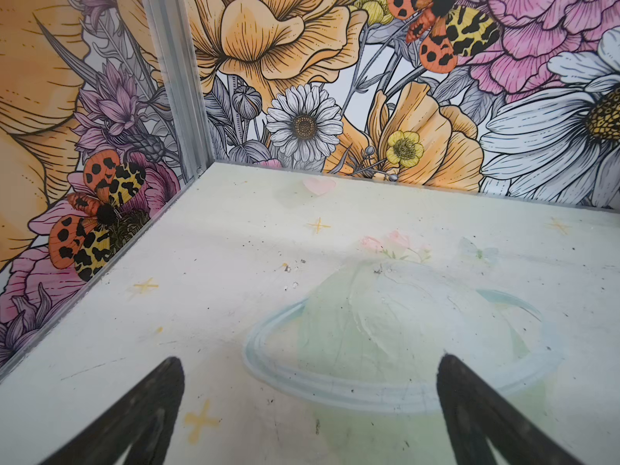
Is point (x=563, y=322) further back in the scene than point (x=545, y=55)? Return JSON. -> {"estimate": false}
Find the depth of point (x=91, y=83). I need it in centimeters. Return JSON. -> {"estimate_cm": 28.2}
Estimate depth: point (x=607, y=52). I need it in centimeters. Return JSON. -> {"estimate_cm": 31.0}
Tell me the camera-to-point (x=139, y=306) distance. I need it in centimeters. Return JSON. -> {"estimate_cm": 24.2}
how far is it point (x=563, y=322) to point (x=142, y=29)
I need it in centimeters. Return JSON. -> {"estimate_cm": 57.0}
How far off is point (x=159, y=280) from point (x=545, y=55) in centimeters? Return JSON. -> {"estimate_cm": 52.0}
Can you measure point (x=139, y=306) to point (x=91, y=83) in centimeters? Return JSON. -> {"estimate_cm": 23.5}
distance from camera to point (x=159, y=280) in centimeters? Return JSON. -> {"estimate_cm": 26.4}
